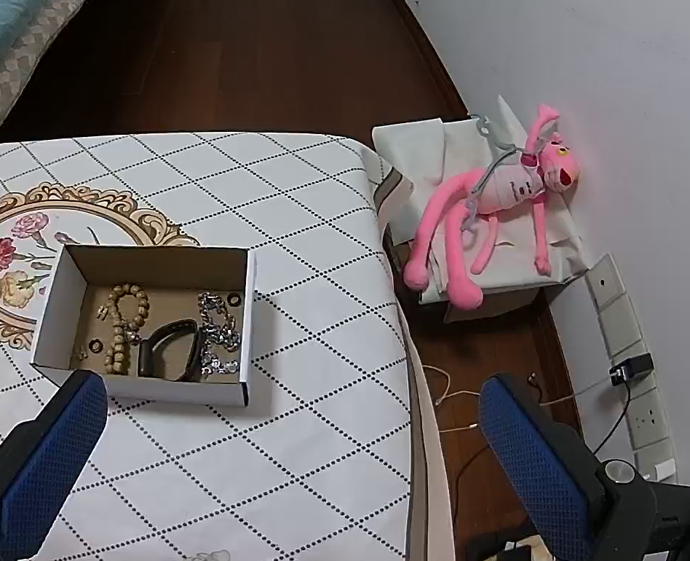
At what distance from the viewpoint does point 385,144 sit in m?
0.931

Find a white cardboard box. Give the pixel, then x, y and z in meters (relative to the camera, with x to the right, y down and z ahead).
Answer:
(143,387), at (-0.157, 0.087, 0.324)

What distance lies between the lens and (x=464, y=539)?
0.736m

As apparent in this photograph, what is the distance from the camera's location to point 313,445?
1.211 ft

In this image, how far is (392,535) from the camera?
13.28 inches

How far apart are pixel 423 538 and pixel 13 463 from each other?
37.3cm

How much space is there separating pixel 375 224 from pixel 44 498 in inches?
18.01

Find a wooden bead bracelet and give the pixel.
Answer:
[125,316]

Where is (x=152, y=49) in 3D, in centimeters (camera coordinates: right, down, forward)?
(-66.6, -81.4, 132.8)

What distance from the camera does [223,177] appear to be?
50.2 centimetres

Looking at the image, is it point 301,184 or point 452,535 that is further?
point 301,184

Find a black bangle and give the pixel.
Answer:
[165, 345]

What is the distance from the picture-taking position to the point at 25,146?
48.0 centimetres

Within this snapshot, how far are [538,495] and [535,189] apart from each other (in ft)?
2.715

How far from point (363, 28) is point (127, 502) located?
1.751 meters

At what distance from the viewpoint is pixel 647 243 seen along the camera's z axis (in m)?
0.621

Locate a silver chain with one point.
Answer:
(220, 331)

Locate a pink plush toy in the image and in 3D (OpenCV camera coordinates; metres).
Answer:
[500,203], at (0.308, -0.145, 0.839)

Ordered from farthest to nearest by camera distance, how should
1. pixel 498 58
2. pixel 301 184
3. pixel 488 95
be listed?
1. pixel 488 95
2. pixel 498 58
3. pixel 301 184

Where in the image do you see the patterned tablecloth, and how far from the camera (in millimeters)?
(296,407), 384 millimeters

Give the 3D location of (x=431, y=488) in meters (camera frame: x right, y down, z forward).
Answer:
(0.085, 0.193, 0.383)

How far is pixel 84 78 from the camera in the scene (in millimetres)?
1205

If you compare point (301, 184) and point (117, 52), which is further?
point (117, 52)
